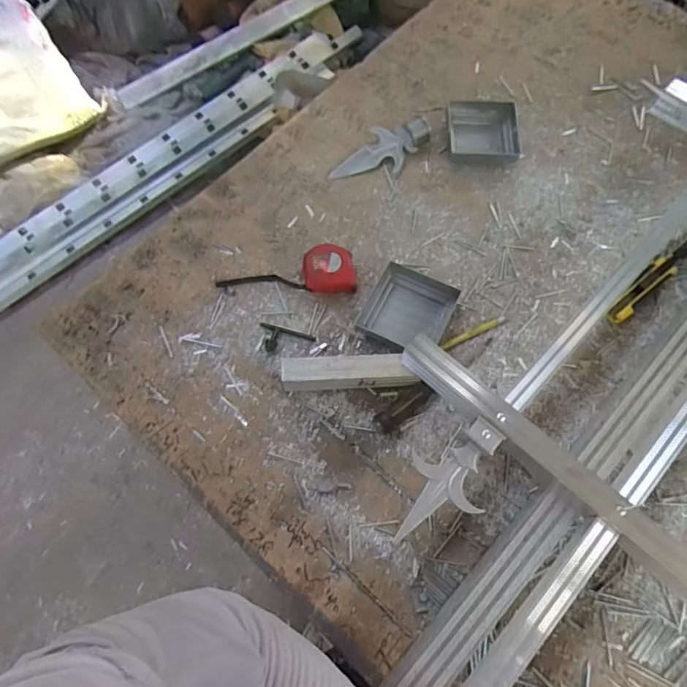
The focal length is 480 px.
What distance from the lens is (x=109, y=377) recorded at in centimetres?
57.0

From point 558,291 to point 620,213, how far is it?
15.9 centimetres

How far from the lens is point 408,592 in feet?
1.657

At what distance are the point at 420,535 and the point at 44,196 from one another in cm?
119.0

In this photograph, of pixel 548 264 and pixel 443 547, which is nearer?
pixel 443 547

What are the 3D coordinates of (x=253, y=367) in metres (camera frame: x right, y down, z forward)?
(-0.111, 0.029, 0.591)

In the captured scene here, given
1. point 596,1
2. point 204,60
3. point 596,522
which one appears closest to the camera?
point 596,522

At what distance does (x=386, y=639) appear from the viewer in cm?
48.7

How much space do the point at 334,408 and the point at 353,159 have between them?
369mm

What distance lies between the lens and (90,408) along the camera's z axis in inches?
46.43

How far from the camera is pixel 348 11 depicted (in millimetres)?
1538

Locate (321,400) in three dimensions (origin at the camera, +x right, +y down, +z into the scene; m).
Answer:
(-0.027, 0.069, 0.576)

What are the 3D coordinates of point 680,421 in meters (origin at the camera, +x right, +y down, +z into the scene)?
(0.353, 0.081, 0.498)

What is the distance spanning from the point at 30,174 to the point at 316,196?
887 millimetres

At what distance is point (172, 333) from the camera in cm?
59.8

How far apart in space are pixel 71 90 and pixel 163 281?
1000mm

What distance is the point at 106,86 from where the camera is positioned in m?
1.343

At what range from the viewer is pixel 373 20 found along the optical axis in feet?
5.205

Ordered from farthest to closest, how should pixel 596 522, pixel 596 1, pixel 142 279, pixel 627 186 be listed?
pixel 596 1 > pixel 627 186 > pixel 142 279 > pixel 596 522

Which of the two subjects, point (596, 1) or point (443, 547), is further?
point (596, 1)

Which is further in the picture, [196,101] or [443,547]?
[196,101]

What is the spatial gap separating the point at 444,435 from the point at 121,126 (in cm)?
128.1

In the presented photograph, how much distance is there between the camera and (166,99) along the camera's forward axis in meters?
1.383
